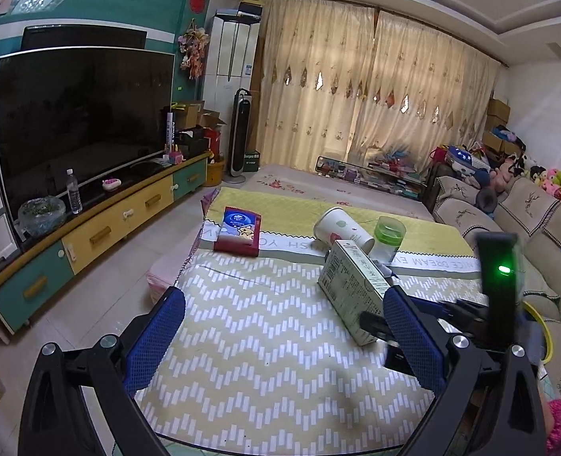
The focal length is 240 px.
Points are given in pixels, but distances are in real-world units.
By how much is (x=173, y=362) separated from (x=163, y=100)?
2.009m

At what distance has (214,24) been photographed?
5.770ft

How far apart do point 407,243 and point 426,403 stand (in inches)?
13.65

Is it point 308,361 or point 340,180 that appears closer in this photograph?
point 308,361

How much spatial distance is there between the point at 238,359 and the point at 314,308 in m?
0.120

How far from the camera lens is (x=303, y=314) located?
290 millimetres

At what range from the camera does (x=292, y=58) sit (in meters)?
2.341

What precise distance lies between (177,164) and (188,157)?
0.216m

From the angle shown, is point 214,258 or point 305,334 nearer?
point 305,334

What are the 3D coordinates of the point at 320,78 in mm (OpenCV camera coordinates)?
(462, -1724, 2427)

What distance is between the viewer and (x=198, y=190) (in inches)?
85.94

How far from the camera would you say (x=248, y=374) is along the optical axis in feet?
0.694

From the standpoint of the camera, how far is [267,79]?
251.2 centimetres

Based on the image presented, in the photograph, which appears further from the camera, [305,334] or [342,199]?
[342,199]

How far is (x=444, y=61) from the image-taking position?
1.855 metres

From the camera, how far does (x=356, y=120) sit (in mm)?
2629

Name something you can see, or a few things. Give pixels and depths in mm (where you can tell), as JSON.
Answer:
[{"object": "sofa", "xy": [541, 231]}, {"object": "yellow-rimmed bin", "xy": [543, 335]}, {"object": "low cabinet", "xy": [97, 235], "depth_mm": 1089}, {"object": "TV", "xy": [81, 120]}]

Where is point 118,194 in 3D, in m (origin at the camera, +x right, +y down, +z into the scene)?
(-0.944, -0.192, 1.184)
